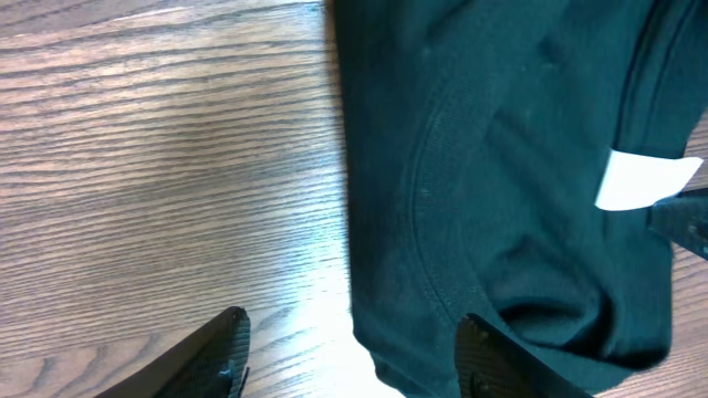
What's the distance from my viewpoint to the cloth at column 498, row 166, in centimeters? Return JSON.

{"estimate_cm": 19.3}

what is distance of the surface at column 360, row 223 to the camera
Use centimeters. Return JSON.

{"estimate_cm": 19.7}

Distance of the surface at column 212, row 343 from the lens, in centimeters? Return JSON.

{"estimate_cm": 7.4}

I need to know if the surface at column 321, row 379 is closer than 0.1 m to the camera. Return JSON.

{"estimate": false}

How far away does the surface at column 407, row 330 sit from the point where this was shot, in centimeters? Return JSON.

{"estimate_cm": 20.6}

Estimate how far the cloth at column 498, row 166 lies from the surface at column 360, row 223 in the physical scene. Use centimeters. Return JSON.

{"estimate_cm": 8.1}

